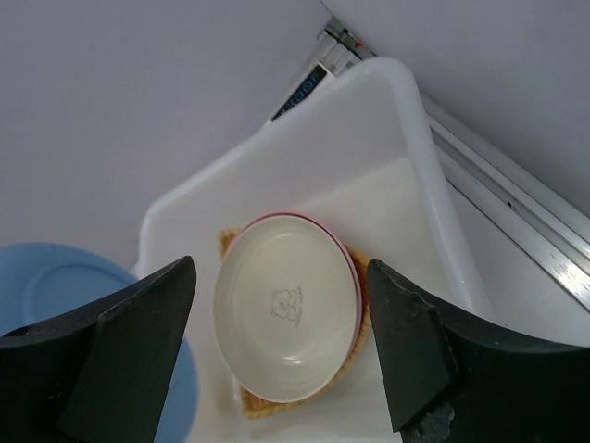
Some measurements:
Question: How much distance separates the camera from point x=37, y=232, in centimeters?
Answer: Around 60 centimeters.

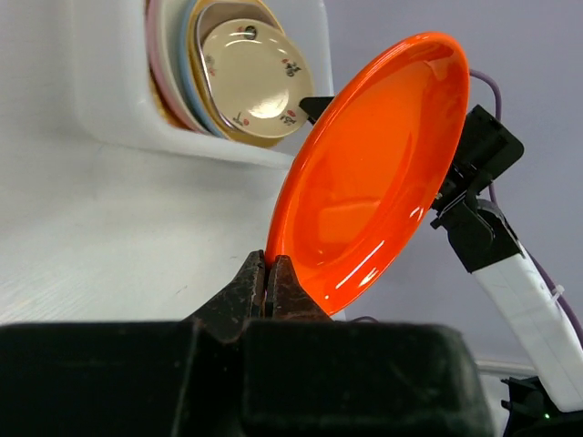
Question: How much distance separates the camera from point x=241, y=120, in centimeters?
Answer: Around 43 centimeters.

